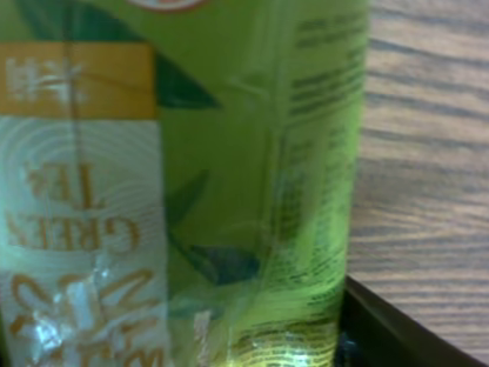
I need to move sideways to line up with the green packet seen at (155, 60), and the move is 0.5 cm left.
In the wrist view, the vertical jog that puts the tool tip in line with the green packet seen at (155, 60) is 6.0 cm up.
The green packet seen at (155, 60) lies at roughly 5.6 cm from the camera.
